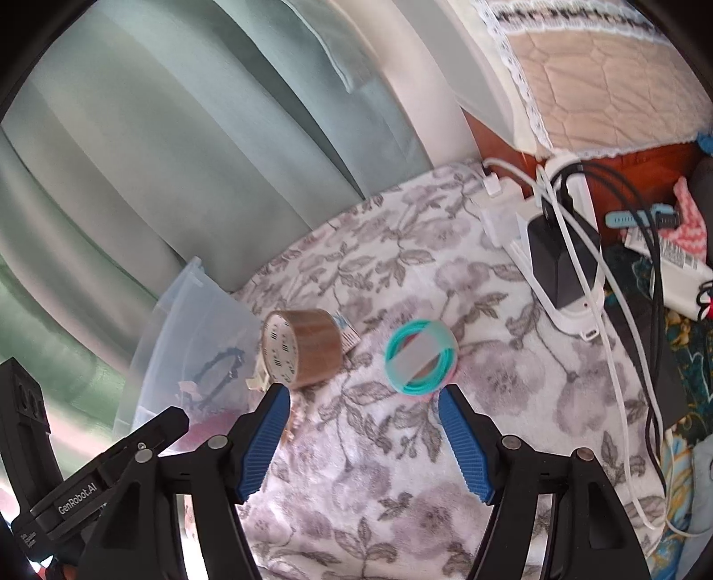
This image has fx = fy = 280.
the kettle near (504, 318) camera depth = no kettle in view
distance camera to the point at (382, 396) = 9.9 inches
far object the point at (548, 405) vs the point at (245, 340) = the point at (245, 340)
